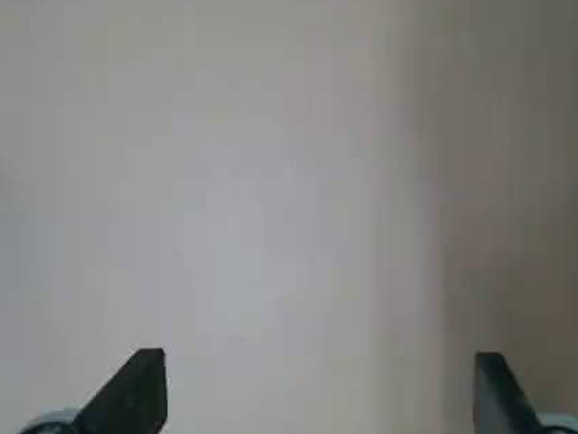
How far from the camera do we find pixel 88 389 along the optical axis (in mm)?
671

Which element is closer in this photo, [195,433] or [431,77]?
[431,77]

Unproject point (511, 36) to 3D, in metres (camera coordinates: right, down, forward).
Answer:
(0.236, -0.192, 0.533)

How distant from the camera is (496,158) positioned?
561 millimetres

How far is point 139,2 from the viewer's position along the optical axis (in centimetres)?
57.2

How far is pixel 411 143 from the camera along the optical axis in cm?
56.9

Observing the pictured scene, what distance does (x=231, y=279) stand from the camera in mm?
624

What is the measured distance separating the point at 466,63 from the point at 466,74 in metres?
0.01

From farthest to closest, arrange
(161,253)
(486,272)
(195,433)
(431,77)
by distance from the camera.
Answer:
(195,433) → (161,253) → (486,272) → (431,77)

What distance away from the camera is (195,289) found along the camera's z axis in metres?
0.63

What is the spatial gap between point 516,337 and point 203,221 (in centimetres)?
38.3

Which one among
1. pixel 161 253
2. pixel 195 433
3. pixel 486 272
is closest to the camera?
pixel 486 272

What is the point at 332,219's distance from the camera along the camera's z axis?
1.955 ft

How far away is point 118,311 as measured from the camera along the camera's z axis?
647mm

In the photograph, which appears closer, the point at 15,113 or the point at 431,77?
the point at 431,77

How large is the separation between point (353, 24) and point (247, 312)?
0.34m

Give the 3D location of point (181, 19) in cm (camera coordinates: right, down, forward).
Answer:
(-11.3, -21.0, 57.0)

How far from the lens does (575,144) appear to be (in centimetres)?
54.8

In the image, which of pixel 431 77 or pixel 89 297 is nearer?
pixel 431 77

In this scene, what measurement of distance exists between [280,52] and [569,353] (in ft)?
1.56

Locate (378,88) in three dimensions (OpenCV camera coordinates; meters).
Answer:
(0.096, -0.138, 0.561)

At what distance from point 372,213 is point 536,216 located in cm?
18.4

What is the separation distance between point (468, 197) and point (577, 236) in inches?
5.24
